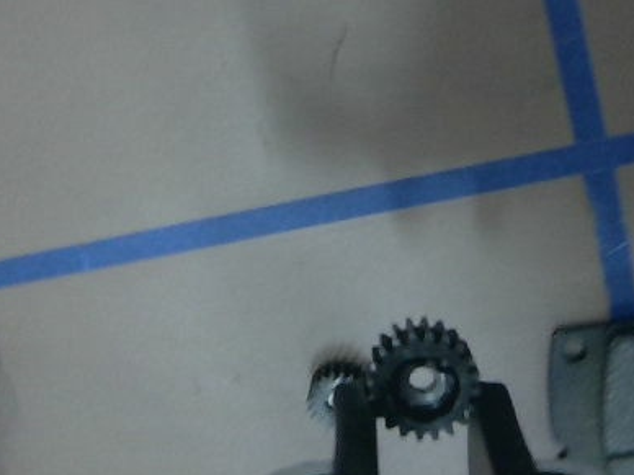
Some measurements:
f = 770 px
Is the breadth of the gear near [425, 371] smaller than 0.009 meters? Write 1 for yes and 0 for no. Answer: 0
depth from camera for the gear near [425, 371]
(Unit: metres) Answer: The estimated depth of the gear near [425, 371] from the camera is 0.163 meters.
